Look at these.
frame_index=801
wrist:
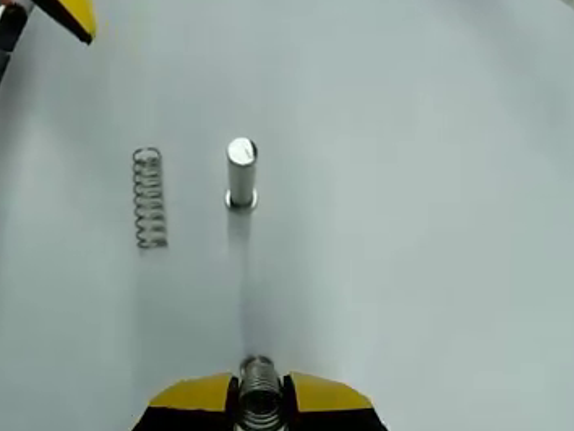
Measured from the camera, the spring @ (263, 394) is 115 millimeters away.
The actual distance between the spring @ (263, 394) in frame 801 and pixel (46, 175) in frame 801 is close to 169 millimeters.
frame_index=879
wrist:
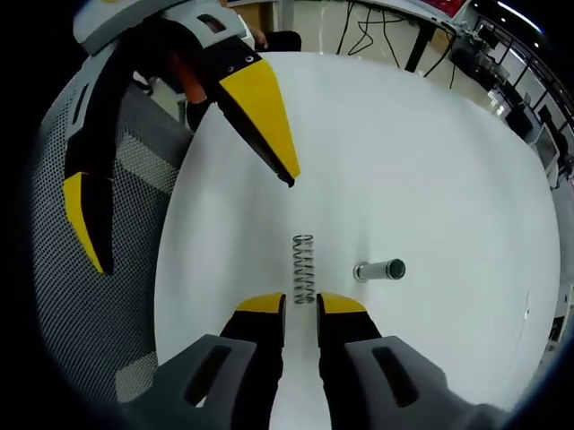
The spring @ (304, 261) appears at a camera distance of 141 millimeters.
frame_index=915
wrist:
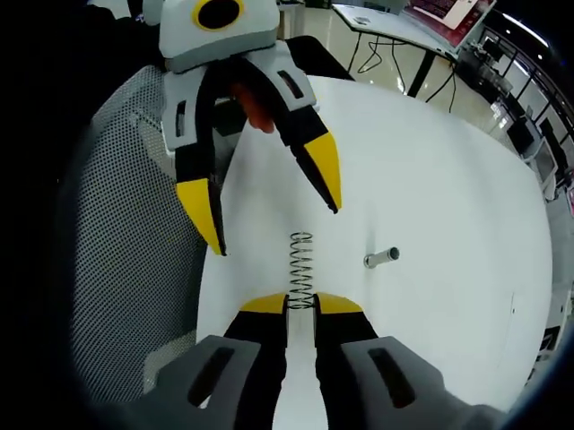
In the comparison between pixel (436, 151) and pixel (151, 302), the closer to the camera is pixel (151, 302).
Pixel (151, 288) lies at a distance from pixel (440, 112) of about 632 millimeters.
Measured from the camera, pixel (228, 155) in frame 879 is 178 millimeters away.
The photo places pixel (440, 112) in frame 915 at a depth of 312 millimeters.
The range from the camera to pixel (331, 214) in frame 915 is 219 millimeters.
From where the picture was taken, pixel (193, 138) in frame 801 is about 184 millimeters away.
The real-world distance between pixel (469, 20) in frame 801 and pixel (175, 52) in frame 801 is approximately 276 millimeters.
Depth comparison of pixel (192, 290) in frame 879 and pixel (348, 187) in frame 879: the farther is pixel (348, 187) in frame 879.
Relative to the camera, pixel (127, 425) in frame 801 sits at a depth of 135 millimeters.
